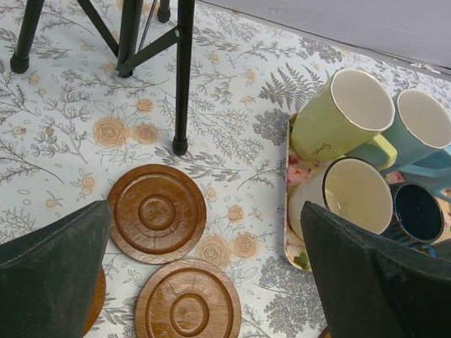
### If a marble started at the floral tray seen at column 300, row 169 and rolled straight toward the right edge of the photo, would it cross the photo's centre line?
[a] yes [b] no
b

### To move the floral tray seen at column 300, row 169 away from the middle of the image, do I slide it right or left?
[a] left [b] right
b

